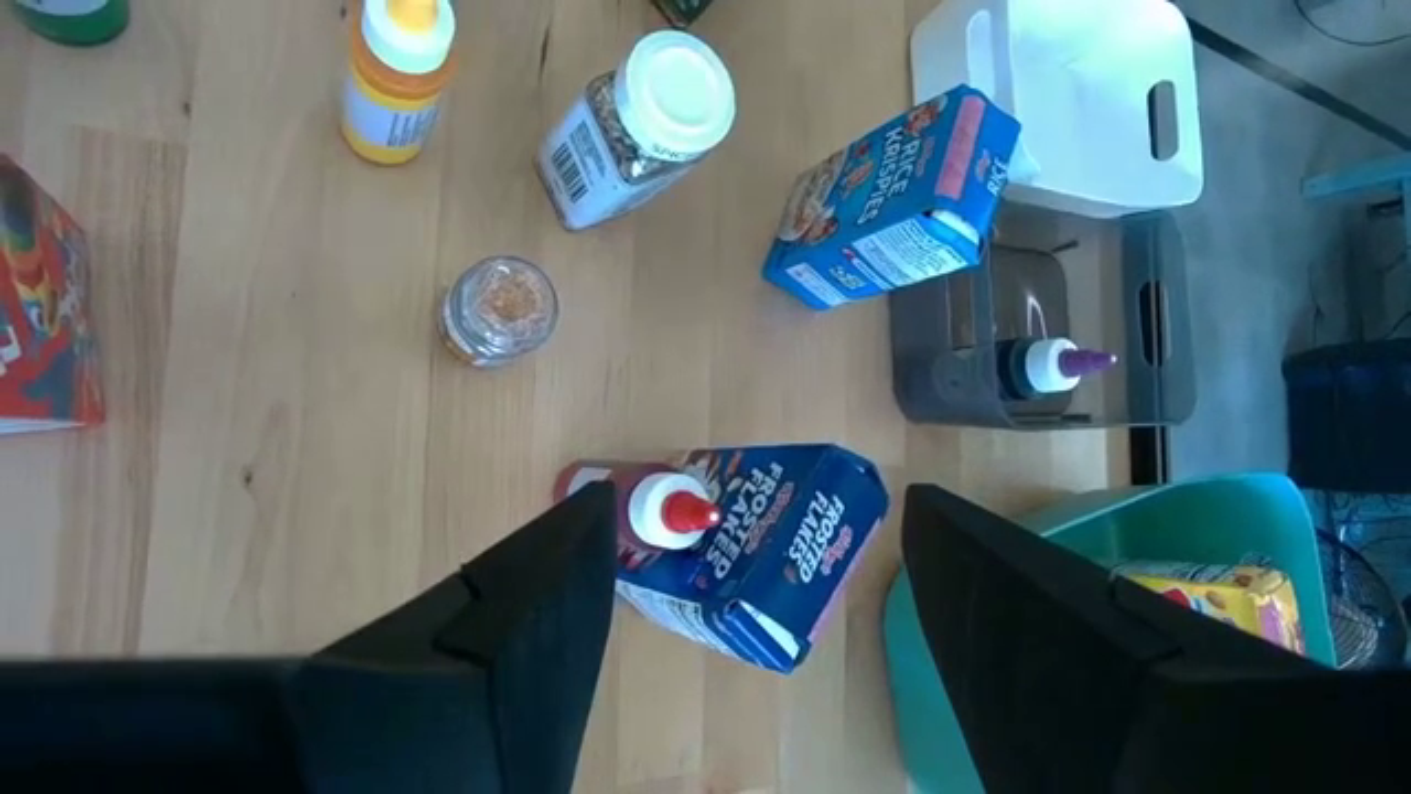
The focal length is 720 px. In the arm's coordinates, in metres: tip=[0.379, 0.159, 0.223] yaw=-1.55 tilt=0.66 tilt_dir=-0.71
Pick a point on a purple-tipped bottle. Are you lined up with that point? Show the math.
Purple-tipped bottle: at (1048, 365)
Where the gripper would land, going straight down: (480, 488)
Error right in the picture ≈ 0.262 m
Error up in the picture ≈ 0.065 m
Picture right, in the arm's axes = (cos(yaw), sin(yaw)) = (cos(-1.55), sin(-1.55)) = (0.021, -1.000)
Picture up, in the arm's axes = (-sin(yaw), cos(yaw)) = (1.000, 0.021)
Move = error right · picture right + error up · picture up = 0.262 · (0.021, -1.000) + 0.065 · (1.000, 0.021) = (0.071, -0.261) m
Target = tip + move = (0.379, 0.159) + (0.071, -0.261) = (0.450, -0.102) m
Distance to move = √(0.071² + (-0.261)²) = 0.270 m
Lined up (within 0.02 m)? 0.270 ≥ 0.02, so no
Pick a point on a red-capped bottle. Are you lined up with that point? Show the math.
Red-capped bottle: at (666, 512)
Where the gripper would land, going straight down: (480, 488)
Error right in the picture ≈ 0.048 m
Error up in the picture ≈ -0.006 m
Picture right, in the arm's axes = (cos(yaw), sin(yaw)) = (cos(-1.55), sin(-1.55)) = (0.021, -1.000)
Picture up, in the arm's axes = (-sin(yaw), cos(yaw)) = (1.000, 0.021)
Move = error right · picture right + error up · picture up = 0.048 · (0.021, -1.000) + (-0.006) · (1.000, 0.021) = (-0.005, -0.048) m
Target = tip + move = (0.379, 0.159) + (-0.005, -0.048) = (0.374, 0.111) m
Distance to move = √((-0.005)² + (-0.048)²) = 0.048 m
Lined up (within 0.02 m)? 0.048 ≥ 0.02, so no
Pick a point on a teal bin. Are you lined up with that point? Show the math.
Teal bin: at (931, 711)
Where the gripper would land, going straight down: (480, 488)
Error right in the picture ≈ 0.236 m
Error up in the picture ≈ -0.119 m
Picture right, in the arm's axes = (cos(yaw), sin(yaw)) = (cos(-1.55), sin(-1.55)) = (0.021, -1.000)
Picture up, in the arm's axes = (-sin(yaw), cos(yaw)) = (1.000, 0.021)
Move = error right · picture right + error up · picture up = 0.236 · (0.021, -1.000) + (-0.119) · (1.000, 0.021) = (-0.114, -0.238) m
Target = tip + move = (0.379, 0.159) + (-0.114, -0.238) = (0.265, -0.079) m
Distance to move = √((-0.114)² + (-0.238)²) = 0.264 m
Lined up (within 0.02 m)? 0.264 ≥ 0.02, so no
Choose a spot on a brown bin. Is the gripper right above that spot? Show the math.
Brown bin: at (971, 356)
Where the gripper would land, going straight down: (480, 488)
Error right in the picture ≈ 0.246 m
Error up in the picture ≈ 0.072 m
Picture right, in the arm's axes = (cos(yaw), sin(yaw)) = (cos(-1.55), sin(-1.55)) = (0.021, -1.000)
Picture up, in the arm's axes = (-sin(yaw), cos(yaw)) = (1.000, 0.021)
Move = error right · picture right + error up · picture up = 0.246 · (0.021, -1.000) + 0.072 · (1.000, 0.021) = (0.077, -0.244) m
Target = tip + move = (0.379, 0.159) + (0.077, -0.244) = (0.456, -0.085) m
Distance to move = √(0.077² + (-0.244)²) = 0.256 m
Lined up (within 0.02 m)? 0.256 ≥ 0.02, so no
